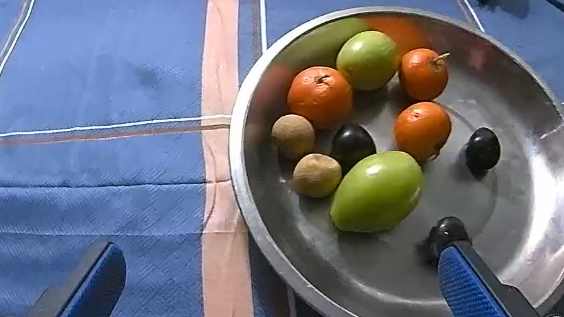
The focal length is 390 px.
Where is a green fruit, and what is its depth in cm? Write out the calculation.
Position in the image: (380, 190)
Edges: (339, 228), (414, 160)
Size in pixels = √((414 - 339)² + (228 - 160)²) = 101 px
Real size ≈ 5.3 cm
Depth = focal length × real size / size in pixels = 390 × 5.3 / 101 = 20.5 cm
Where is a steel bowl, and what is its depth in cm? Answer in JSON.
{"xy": [527, 215], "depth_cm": 21.1}
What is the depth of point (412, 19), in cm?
26.9
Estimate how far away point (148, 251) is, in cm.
19.8
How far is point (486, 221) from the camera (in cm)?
21.2
